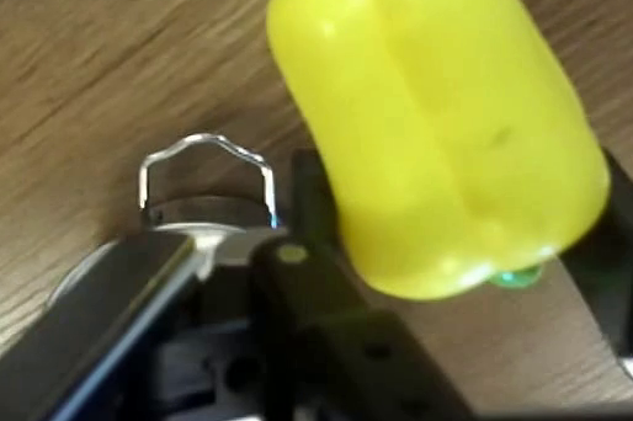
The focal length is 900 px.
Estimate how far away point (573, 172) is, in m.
0.15
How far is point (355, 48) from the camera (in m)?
0.15
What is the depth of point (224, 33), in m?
0.26
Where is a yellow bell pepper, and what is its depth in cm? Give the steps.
Location: (435, 95)
Endpoints: (319, 154), (552, 51)
Apparent size = √((552 - 319)² + (154 - 51)²) = 255 px
True size ≈ 4.4 cm
Depth = focal length · true size / apparent size = 900 · 4.4 / 255 = 15.5 cm
